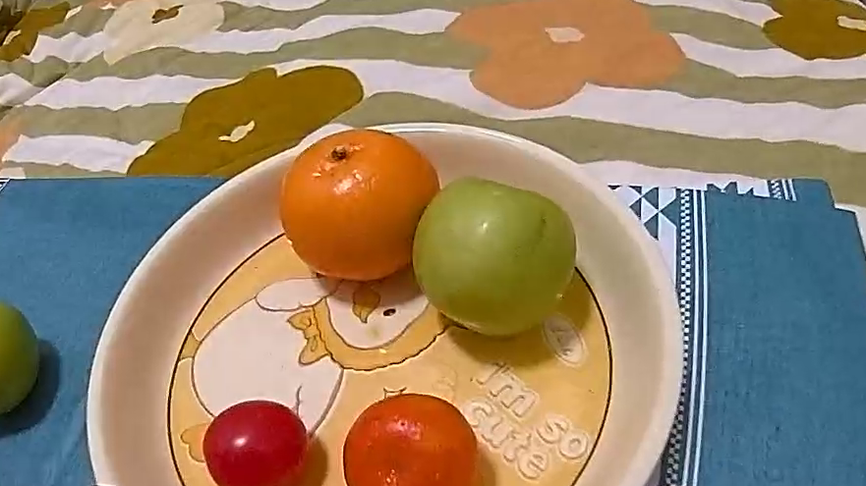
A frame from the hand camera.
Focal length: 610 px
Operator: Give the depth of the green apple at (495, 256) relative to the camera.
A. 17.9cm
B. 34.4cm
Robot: A.
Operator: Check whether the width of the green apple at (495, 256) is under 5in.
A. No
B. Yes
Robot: B.
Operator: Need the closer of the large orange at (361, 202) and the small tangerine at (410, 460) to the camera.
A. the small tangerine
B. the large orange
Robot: A.
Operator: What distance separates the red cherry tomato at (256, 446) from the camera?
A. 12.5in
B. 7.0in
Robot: B.
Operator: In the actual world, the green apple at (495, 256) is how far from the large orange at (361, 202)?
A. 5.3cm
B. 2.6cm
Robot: A.
